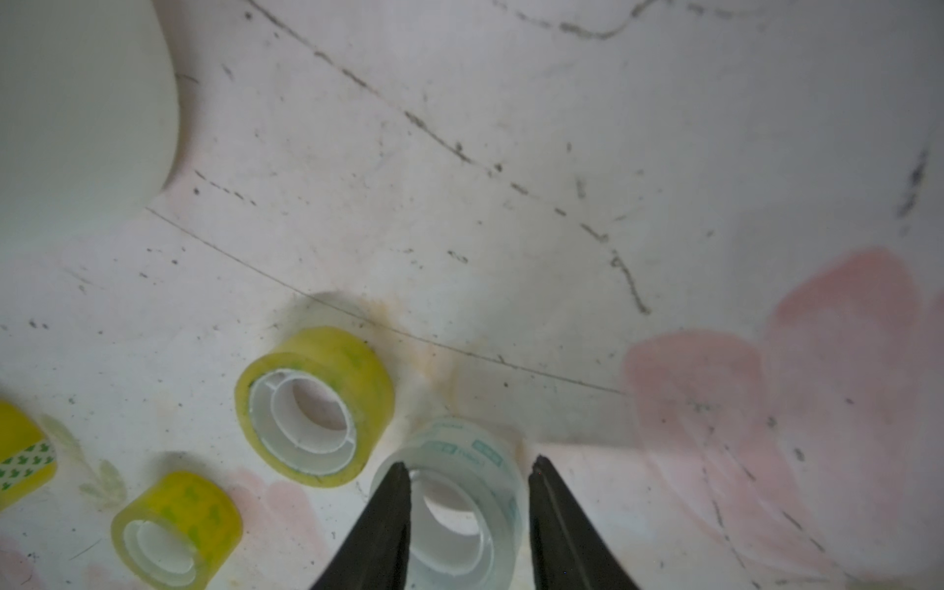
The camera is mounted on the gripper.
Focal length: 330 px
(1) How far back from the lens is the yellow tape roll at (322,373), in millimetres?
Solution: 94
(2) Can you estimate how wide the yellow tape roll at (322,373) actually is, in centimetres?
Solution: 5
